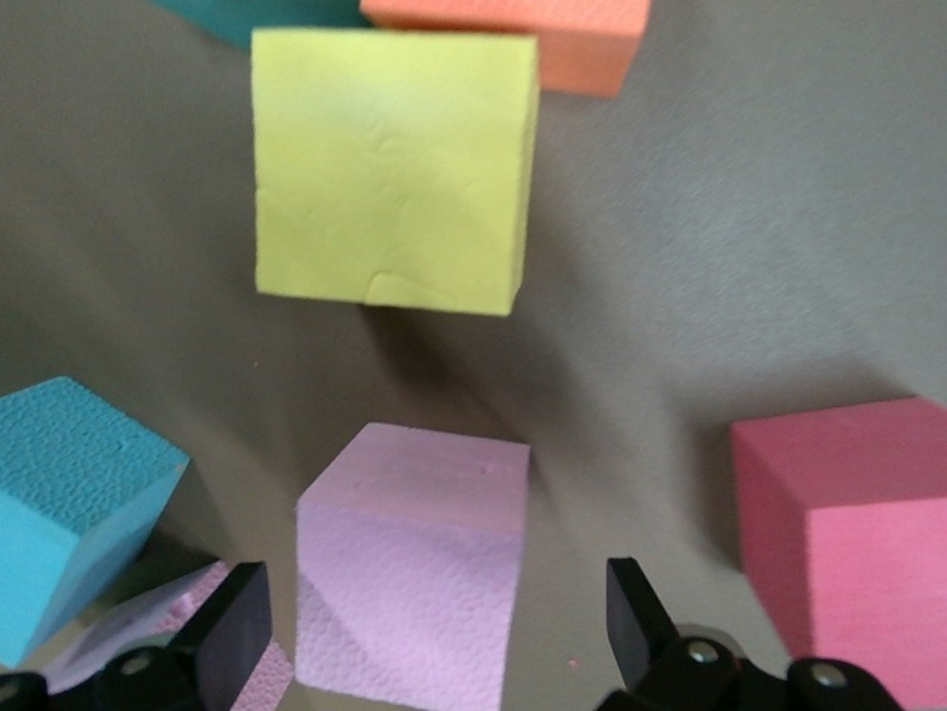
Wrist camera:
The sideways and vertical offset from the gripper's axis to the yellow block near x=395, y=137 is 1 centimetre left and 11 centimetres up.
Relative to the end effector, the pink block near x=159, y=611 falls on the left.
For a straight-on approach to the lilac-pink block near x=412, y=522, shift the end effector 1 centimetre left and 2 centimetres up.
The axial distance from the jaws to the pink block near x=159, y=611 is 3 centimetres.
